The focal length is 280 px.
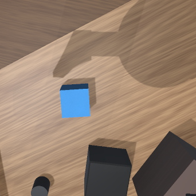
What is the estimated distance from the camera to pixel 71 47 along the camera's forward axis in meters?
0.24

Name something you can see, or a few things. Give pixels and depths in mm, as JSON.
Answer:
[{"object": "block", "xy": [107, 173], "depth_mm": 228}, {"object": "cap", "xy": [40, 188], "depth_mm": 248}, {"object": "cube", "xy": [74, 100], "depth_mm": 225}]

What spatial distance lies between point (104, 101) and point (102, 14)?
0.07 m

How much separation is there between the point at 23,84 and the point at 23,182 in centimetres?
9.6

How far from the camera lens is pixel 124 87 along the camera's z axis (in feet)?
0.81

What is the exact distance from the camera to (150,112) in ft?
0.83

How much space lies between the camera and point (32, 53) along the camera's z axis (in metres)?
0.24

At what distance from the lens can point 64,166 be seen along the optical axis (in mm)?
263

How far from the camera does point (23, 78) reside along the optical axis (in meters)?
0.24

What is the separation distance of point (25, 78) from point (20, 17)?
0.05m

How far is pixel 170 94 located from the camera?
25.2 centimetres

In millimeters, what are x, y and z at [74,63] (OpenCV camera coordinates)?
(-20, -30, 241)

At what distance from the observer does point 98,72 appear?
0.799 feet

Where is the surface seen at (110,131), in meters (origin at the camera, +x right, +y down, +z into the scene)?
(0.012, 0.031, 0.257)
